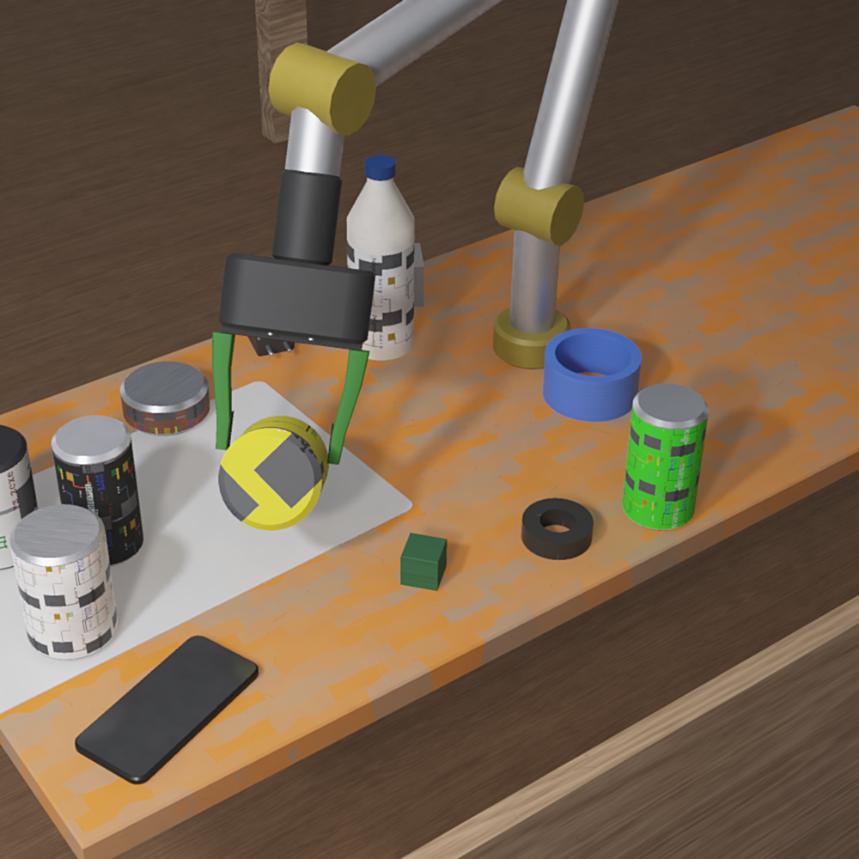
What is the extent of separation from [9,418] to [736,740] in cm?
80.5

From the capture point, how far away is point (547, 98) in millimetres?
1544

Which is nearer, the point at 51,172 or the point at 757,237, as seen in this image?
the point at 757,237

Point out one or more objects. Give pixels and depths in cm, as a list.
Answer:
- can (101, 479): 134.9 cm

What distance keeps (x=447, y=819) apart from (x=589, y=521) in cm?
97.0

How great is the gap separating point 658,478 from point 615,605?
1.247 metres

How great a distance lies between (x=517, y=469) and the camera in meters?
1.530

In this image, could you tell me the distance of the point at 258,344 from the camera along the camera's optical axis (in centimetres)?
166.4

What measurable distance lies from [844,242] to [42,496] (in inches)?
38.03

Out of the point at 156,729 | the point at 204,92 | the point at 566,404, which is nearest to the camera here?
the point at 156,729

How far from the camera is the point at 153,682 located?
129.0cm

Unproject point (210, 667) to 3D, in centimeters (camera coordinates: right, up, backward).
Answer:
(-17.6, -19.2, -130.4)

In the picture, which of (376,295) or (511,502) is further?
(376,295)

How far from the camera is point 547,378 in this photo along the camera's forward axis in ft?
5.249

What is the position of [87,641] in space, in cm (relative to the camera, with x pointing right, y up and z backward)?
(-27.7, -17.1, -130.8)

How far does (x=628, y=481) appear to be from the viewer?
145.1 centimetres

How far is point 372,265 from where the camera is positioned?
1606mm

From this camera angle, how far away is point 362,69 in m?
1.325
